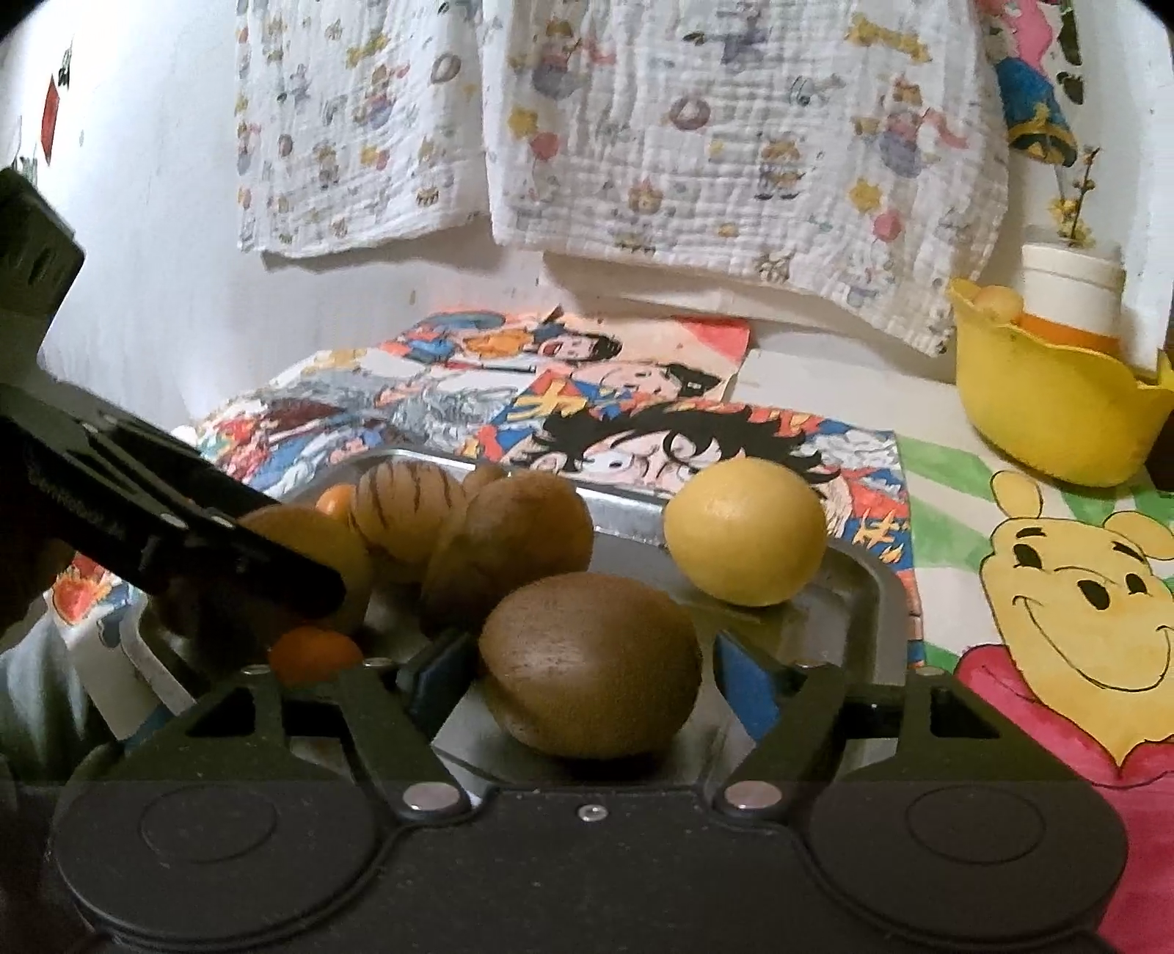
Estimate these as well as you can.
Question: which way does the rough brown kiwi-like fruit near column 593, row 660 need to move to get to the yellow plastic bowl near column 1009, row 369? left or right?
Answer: right

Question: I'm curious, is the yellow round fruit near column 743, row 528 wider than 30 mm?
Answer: yes

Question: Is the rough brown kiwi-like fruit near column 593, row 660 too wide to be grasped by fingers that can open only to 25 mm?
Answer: yes

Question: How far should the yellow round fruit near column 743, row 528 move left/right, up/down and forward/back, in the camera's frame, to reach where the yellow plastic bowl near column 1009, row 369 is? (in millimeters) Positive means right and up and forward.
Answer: [+201, +91, +71]

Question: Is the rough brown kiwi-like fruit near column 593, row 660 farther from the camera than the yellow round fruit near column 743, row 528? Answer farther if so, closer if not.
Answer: closer

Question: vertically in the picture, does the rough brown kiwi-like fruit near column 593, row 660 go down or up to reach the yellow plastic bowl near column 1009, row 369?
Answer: up

